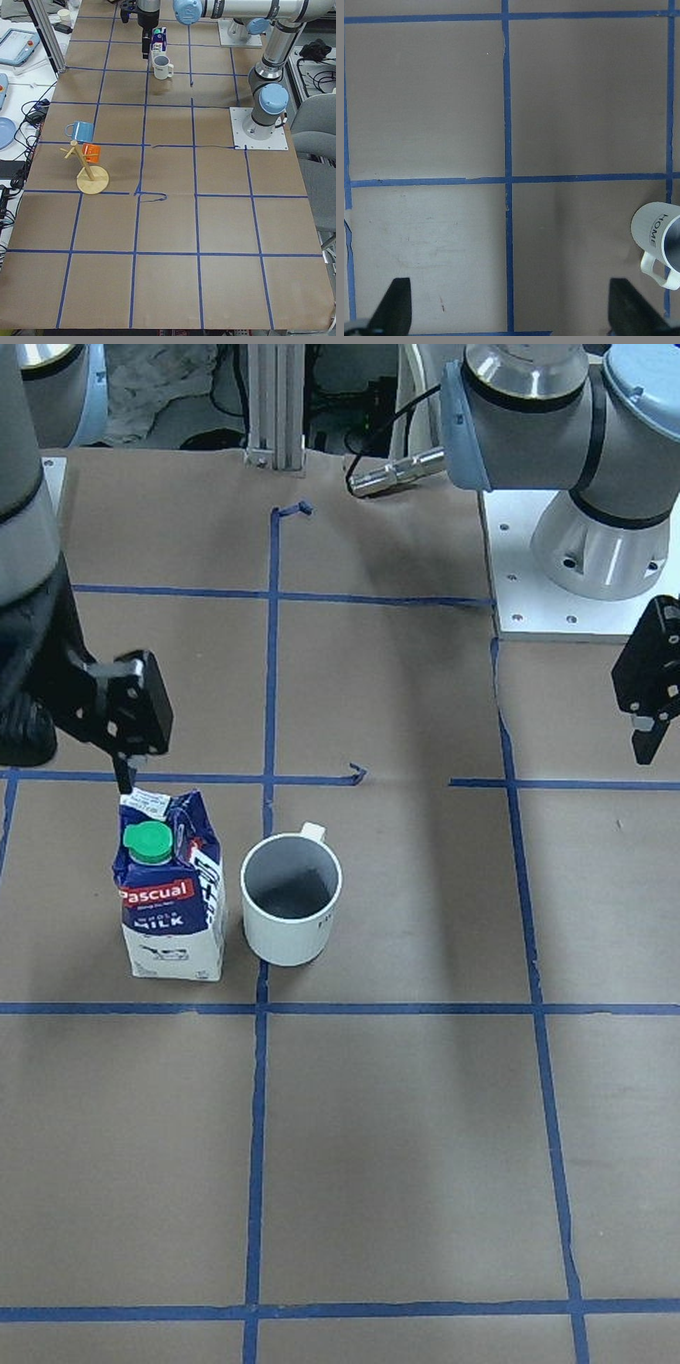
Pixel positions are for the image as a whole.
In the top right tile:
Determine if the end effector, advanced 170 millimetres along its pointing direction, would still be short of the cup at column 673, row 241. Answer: yes
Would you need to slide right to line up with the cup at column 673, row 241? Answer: yes
